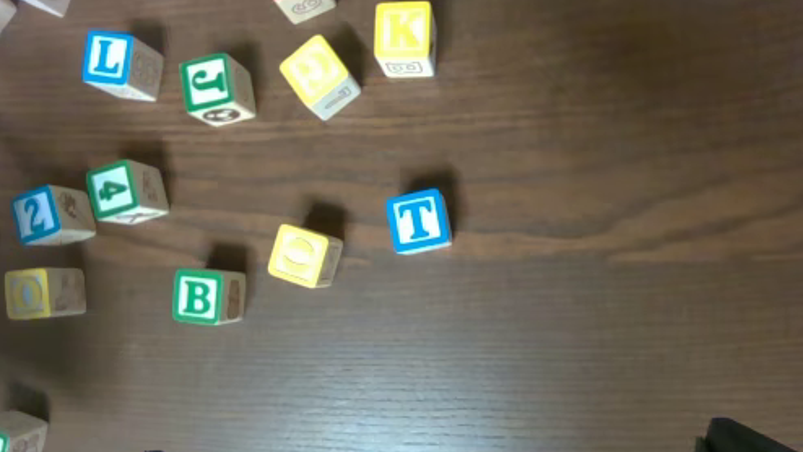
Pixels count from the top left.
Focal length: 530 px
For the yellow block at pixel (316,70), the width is 3.0 centimeters.
